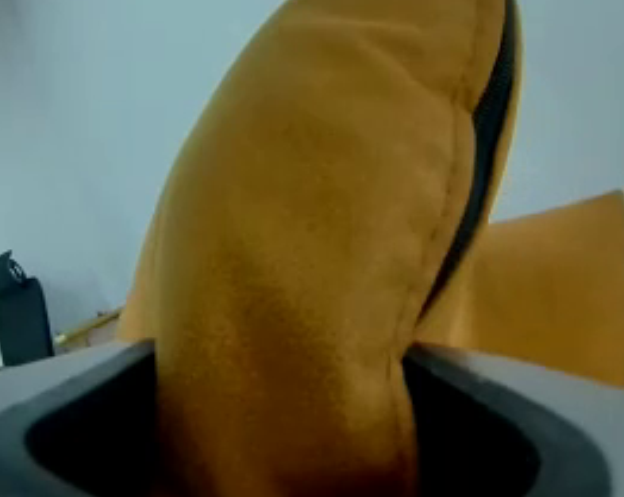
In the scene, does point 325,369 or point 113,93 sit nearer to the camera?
point 325,369

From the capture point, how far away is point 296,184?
3.64 inches

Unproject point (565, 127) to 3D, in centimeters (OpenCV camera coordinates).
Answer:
(30.1, -12.9, 36.7)

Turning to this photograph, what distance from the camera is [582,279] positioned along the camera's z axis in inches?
13.22

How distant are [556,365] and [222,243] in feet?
1.301

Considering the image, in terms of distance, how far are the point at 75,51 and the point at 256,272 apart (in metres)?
1.366

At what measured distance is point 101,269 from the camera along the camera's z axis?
5.470 ft

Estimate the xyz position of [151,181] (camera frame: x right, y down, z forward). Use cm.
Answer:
(-47.2, -18.5, 98.6)

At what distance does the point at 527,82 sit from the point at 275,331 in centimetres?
43.7

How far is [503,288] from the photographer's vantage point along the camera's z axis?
1.250 ft

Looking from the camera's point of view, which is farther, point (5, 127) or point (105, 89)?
point (5, 127)

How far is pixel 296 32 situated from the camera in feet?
0.320

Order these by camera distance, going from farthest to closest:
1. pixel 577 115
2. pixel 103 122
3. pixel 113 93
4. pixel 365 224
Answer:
pixel 103 122 → pixel 113 93 → pixel 577 115 → pixel 365 224

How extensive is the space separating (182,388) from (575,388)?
0.097 meters

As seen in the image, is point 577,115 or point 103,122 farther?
point 103,122

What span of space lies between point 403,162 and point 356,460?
0.078 meters

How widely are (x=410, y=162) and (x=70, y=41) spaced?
141.8 cm

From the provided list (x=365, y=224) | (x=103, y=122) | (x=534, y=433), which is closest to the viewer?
(x=534, y=433)

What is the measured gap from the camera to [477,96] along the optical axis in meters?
0.097

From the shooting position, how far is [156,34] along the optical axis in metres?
0.697

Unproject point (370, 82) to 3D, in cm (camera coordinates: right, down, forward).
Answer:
(1.7, -4.5, 9.2)

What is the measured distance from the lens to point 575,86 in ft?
1.114

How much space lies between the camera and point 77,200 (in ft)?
5.089
